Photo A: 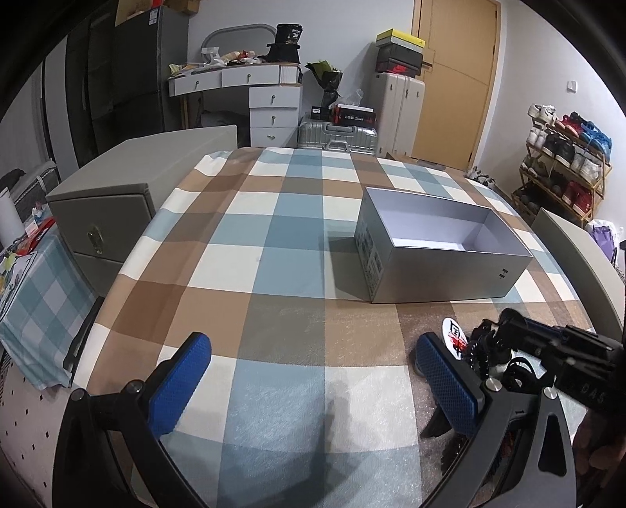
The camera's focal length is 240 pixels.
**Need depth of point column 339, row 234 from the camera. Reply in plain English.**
Roughly 0.28m from the viewpoint.

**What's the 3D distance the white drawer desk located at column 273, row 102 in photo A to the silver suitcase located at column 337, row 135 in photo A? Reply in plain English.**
Looks like 0.52m.

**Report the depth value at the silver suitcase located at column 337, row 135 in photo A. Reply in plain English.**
Its depth is about 1.26m.

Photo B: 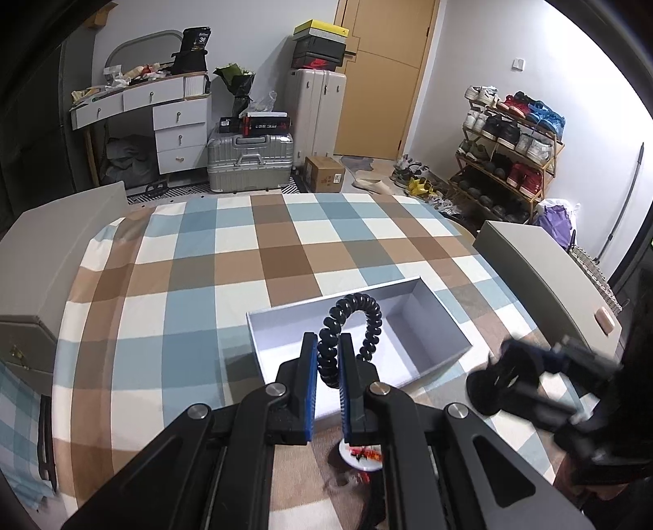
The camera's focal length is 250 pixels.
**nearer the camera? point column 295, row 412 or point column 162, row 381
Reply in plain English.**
The nearer one is point column 295, row 412.

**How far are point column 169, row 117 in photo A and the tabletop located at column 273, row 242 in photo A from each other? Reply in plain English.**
Approximately 1.88m.

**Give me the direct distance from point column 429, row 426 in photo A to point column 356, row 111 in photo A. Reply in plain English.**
I get 1.46m.

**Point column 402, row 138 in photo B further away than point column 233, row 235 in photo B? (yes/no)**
yes

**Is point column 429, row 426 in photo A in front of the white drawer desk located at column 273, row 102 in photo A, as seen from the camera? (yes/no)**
yes

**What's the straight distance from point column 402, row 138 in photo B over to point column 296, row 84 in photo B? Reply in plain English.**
Just about 1.29m.

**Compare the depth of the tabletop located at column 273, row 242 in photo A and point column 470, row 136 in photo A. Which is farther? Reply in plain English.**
That's point column 470, row 136 in photo A.

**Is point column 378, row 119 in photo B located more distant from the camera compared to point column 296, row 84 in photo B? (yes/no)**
yes

